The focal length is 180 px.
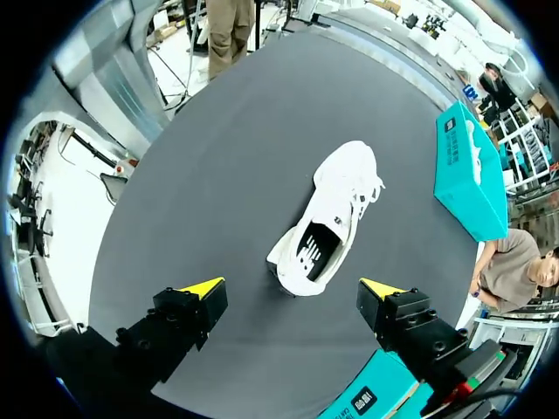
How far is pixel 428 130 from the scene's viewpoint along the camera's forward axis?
430 millimetres

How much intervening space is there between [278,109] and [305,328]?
0.443 meters

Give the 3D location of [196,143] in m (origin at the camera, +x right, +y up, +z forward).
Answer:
(-0.196, 0.145, 0.317)

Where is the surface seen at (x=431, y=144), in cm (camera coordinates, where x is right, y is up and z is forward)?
(42.9, 21.8, 41.7)

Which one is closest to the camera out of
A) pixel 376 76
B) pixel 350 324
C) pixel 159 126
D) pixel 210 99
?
pixel 350 324

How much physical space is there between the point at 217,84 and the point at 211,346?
1.940ft

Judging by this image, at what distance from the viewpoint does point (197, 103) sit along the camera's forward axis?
337mm

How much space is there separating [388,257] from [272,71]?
53.8cm

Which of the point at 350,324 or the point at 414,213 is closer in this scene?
the point at 350,324

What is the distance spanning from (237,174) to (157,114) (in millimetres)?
575

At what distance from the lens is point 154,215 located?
28.0 centimetres

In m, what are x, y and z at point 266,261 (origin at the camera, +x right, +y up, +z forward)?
(-0.043, -0.076, 0.292)

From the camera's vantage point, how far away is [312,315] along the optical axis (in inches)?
11.24

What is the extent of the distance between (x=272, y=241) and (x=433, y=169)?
18.57 inches

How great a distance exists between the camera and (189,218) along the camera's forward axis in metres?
0.290

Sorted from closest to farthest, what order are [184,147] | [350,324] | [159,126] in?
[350,324], [184,147], [159,126]

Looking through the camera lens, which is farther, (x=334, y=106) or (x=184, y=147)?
(x=334, y=106)

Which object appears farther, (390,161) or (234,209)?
(390,161)

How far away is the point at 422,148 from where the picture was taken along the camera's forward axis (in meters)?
0.403

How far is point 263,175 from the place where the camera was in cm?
32.2

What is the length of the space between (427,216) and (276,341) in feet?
1.410

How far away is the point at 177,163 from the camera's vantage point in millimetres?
304

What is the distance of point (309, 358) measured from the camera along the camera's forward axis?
26.7 centimetres
